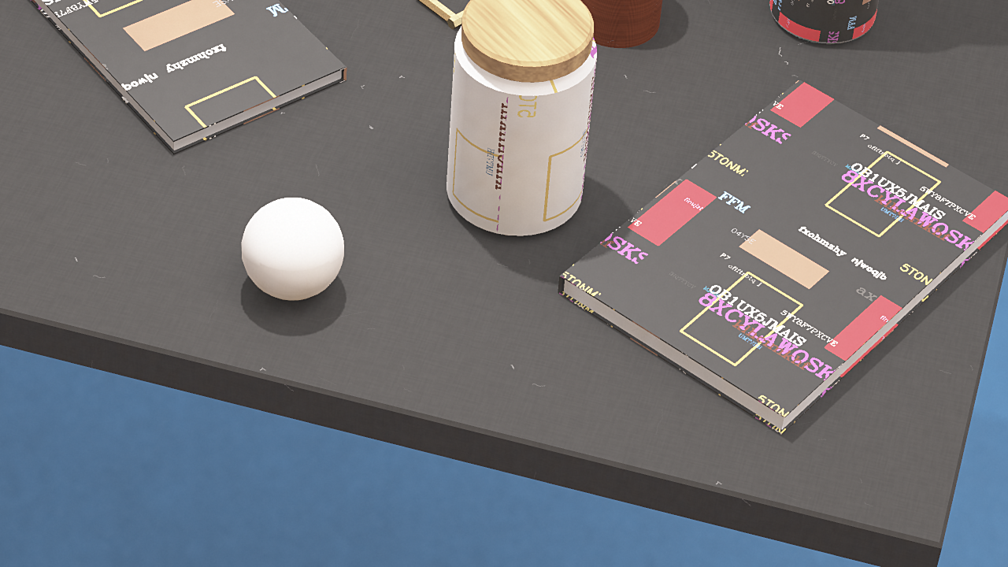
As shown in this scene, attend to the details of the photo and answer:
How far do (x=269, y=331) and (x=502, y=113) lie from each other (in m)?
0.174

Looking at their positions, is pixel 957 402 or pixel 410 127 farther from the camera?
pixel 410 127

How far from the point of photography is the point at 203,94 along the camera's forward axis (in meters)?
1.681

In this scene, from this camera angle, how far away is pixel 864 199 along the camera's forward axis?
1645mm

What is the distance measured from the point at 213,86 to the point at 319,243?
183 millimetres

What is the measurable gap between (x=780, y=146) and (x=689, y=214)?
0.082 metres

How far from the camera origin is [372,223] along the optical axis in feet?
5.345

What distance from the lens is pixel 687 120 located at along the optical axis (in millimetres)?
1706

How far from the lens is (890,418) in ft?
5.072

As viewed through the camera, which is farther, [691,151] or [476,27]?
[691,151]

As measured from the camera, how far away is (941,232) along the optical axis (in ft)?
5.346

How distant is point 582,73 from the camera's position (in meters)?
1.558

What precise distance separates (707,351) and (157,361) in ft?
0.979

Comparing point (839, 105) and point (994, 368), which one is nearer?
point (839, 105)

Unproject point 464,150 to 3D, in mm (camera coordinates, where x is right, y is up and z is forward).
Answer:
(-22, 74, 1594)

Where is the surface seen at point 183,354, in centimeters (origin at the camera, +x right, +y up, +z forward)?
(-17.3, -3.9, 155.0)

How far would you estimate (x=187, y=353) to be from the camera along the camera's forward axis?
155.0cm

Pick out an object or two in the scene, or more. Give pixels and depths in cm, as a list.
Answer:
- jar (520,113): 155.4 cm
